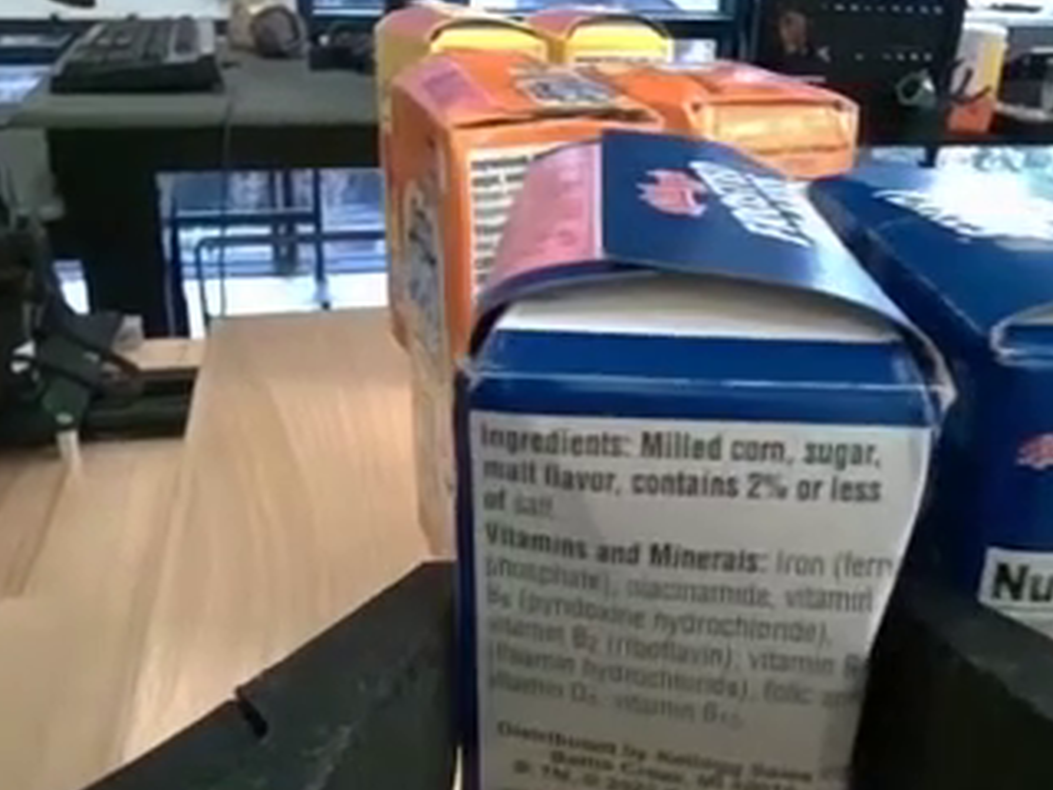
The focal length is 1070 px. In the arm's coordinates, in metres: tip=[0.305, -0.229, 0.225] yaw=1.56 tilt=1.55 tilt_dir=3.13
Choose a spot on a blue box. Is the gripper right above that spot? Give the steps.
Blue box: pixel (699, 396)
Where the gripper would land: (674, 599)
Gap right in the image ≈ -0.003 m
Gap up in the image ≈ -0.020 m (measured in the arm's xy plane; from this camera angle, the point appears above the landing spot)
Image right, in the arm's axes = (cos(yaw), sin(yaw)) = (cos(1.56), sin(1.56)) = (0.011, 1.000)
Image up, in the arm's axes = (-sin(yaw), cos(yaw)) = (-1.000, 0.011)
Move = gap right × image right + gap up × image up = -0.003 × (0.011, 1.000) + (-0.020) × (-1.000, 0.011) = (0.020, -0.003) m
New position = tip + move = (0.305, -0.229) + (0.020, -0.003) = (0.325, -0.232) m
Distance to move = √(0.020² + (-0.003)²) = 0.02022 m
Lined up (within 0.02 m)? 0.02022 ≥ 0.02, so no
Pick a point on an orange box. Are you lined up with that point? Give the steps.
Orange box: pixel (735, 103)
Where the gripper would land: (674, 599)
Gap right in the image ≈ 0.021 m
Gap up in the image ≈ 0.140 m
Image right, in the arm's axes = (cos(yaw), sin(yaw)) = (cos(1.56), sin(1.56)) = (0.011, 1.000)
Image up, in the arm's axes = (-sin(yaw), cos(yaw)) = (-1.000, 0.011)
Move = gap right × image right + gap up × image up = 0.021 × (0.011, 1.000) + 0.140 × (-1.000, 0.011) = (-0.140, 0.023) m
New position = tip + move = (0.305, -0.229) + (-0.140, 0.023) = (0.165, -0.206) m
Distance to move = √((-0.140)² + 0.023²) = 0.142 m
Lined up (within 0.02 m)? 0.142 ≥ 0.02, so no
